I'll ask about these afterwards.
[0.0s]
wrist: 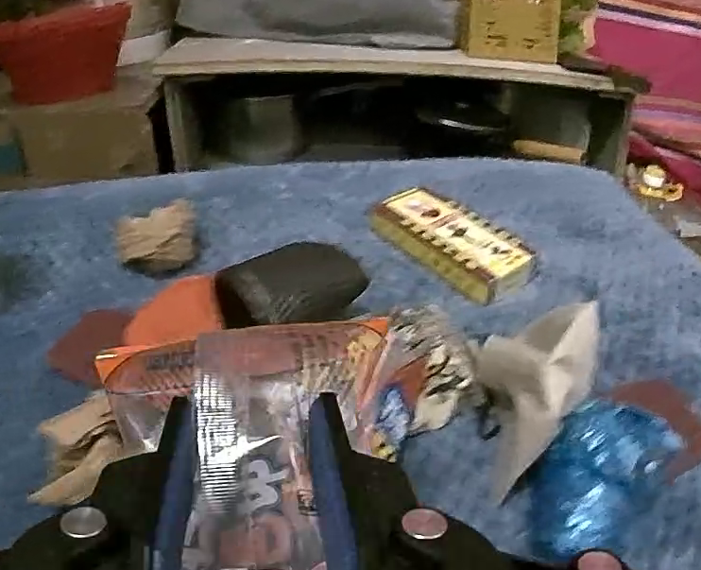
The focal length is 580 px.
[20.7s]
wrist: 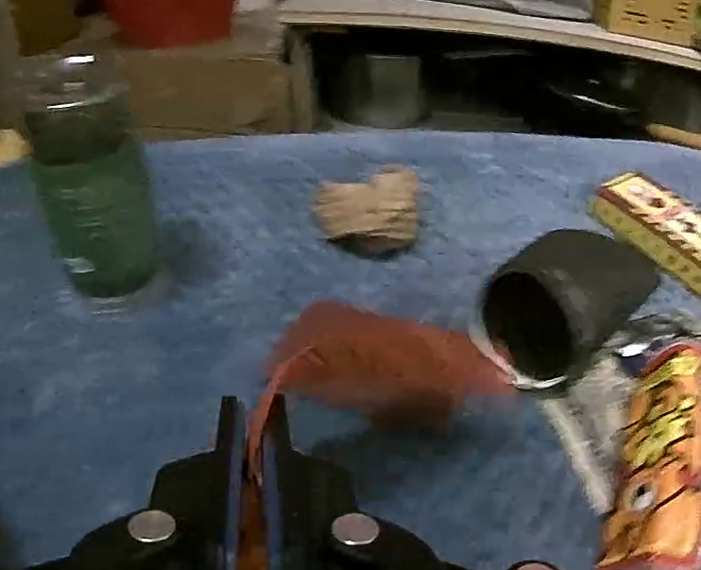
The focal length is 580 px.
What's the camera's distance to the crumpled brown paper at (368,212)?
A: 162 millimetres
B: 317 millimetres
B
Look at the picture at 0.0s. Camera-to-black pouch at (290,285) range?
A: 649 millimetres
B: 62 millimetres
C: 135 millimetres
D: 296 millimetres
D
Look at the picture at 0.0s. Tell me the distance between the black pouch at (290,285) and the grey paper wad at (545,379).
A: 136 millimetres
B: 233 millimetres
A
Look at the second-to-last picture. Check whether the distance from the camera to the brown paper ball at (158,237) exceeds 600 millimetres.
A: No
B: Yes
A
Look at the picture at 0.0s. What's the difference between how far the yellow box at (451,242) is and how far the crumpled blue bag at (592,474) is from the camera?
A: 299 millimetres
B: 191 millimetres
B
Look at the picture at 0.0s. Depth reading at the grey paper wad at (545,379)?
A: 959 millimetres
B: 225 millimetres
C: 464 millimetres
B
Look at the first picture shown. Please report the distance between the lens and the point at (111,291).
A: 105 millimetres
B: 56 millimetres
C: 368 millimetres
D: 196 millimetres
C
